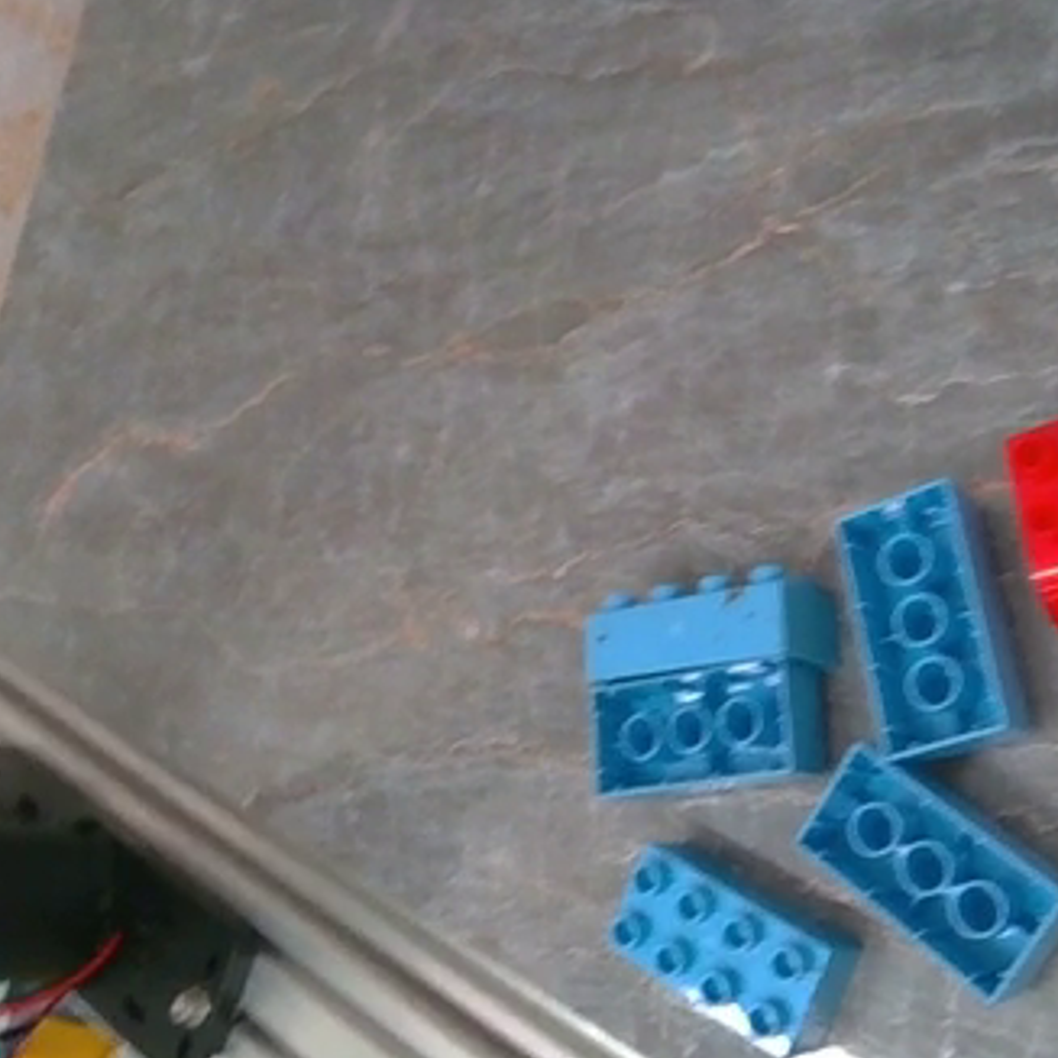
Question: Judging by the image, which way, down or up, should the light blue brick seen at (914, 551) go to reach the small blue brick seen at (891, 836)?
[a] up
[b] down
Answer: [b] down

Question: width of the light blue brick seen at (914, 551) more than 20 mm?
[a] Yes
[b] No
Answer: [a] Yes

